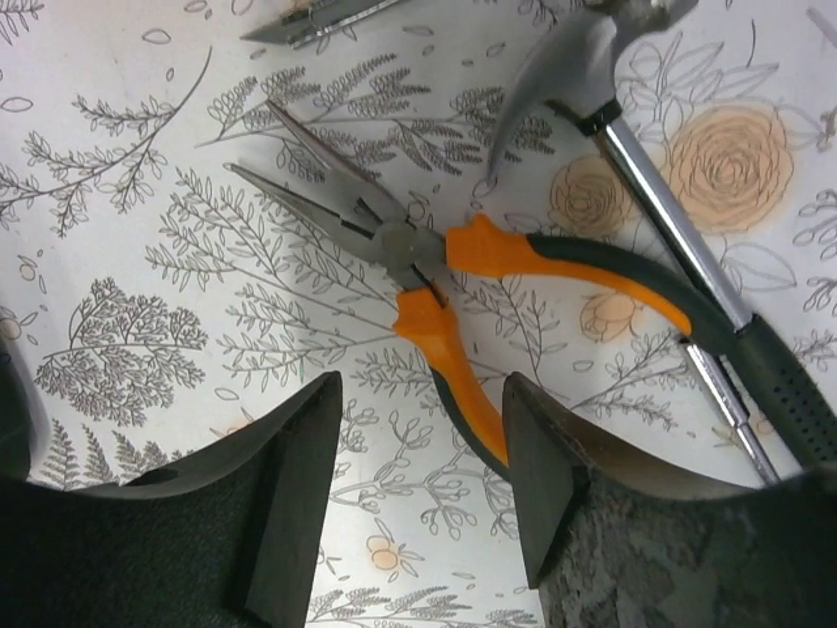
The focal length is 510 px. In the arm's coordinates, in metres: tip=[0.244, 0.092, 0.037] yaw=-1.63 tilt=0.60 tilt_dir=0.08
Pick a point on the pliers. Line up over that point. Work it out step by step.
Pliers: pixel (368, 223)
Spot straight below the gripper: (425, 366)
Error right in the picture ≈ -0.020 m
Error up in the picture ≈ 0.043 m
Picture right, in the arm's axes = (cos(yaw), sin(yaw)) = (cos(-1.63), sin(-1.63)) = (-0.059, -0.998)
Picture up, in the arm's axes = (-sin(yaw), cos(yaw)) = (0.998, -0.059)
Move = error right × picture right + error up × picture up = -0.020 × (-0.059, -0.998) + 0.043 × (0.998, -0.059) = (0.044, 0.017) m
New position = tip + move = (0.244, 0.092) + (0.044, 0.017) = (0.288, 0.109) m
Length of the move = √(0.044² + 0.017²) = 0.047 m
Lined up before moving (within 0.02 m)? 0.047 ≥ 0.02, so no
